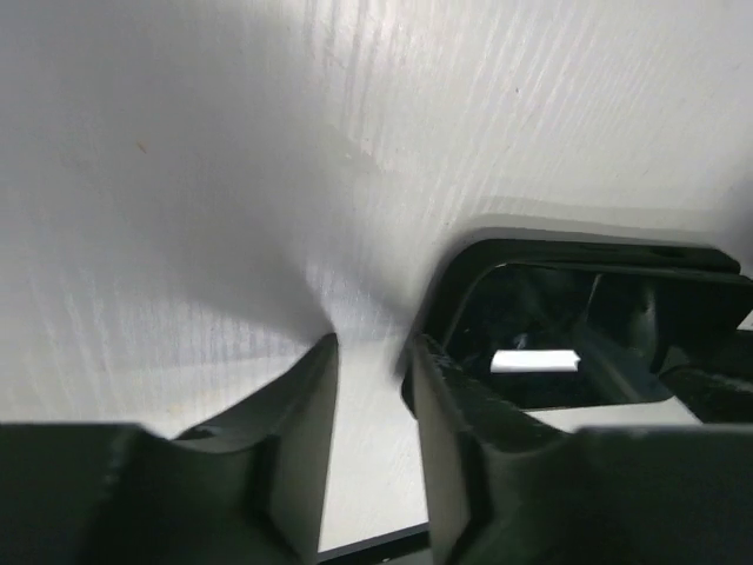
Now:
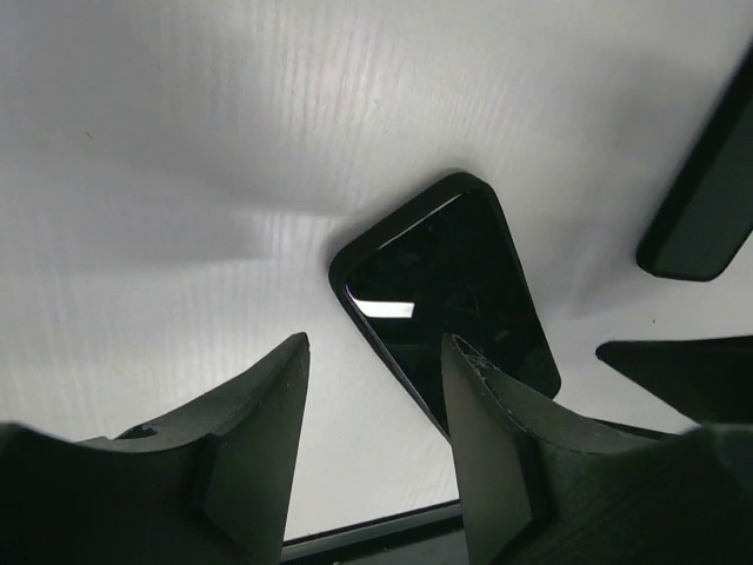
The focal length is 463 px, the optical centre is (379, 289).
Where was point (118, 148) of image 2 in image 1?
[178, 167]
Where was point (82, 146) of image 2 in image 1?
[130, 166]
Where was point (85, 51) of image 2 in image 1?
[133, 30]
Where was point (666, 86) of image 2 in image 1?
out of view
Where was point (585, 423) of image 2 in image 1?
on the gripper
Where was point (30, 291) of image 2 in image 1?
[67, 343]
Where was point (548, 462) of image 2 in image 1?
on the gripper
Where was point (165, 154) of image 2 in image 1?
[240, 172]
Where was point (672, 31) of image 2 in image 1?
out of view
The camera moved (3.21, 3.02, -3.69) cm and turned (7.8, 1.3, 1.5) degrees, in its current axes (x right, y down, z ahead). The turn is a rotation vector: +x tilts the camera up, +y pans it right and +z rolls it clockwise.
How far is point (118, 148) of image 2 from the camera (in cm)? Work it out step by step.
Match in image 1: (178, 167)
Lens distortion: small
Without the rotation = (178, 167) rotated by (-7.8, -1.3, -1.5) degrees = (168, 237)
Parallax in y = 237 - 148 = 89 px
Pixels from centre = 237 - 289 = -52 px
Depth = (focal length * move down - pixels from centre * move ahead) / parallax = (463 * 3.02 - (-52) * (-3.69)) / 89 = (1398.26 - 191.88) / 89 = 1206.38 / 89 = 13.6 cm
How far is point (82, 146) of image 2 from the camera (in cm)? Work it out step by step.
Match in image 1: (130, 166)
Lens distortion: small
Without the rotation = (130, 166) rotated by (-7.8, -1.3, -1.5) degrees = (121, 237)
Parallax in y = 237 - 146 = 91 px
Pixels from centre = 237 - 289 = -52 px
Depth = (focal length * move down - pixels from centre * move ahead) / parallax = (463 * 3.02 - (-52) * (-3.69)) / 91 = (1398.26 - 191.88) / 91 = 1206.38 / 91 = 13.3 cm
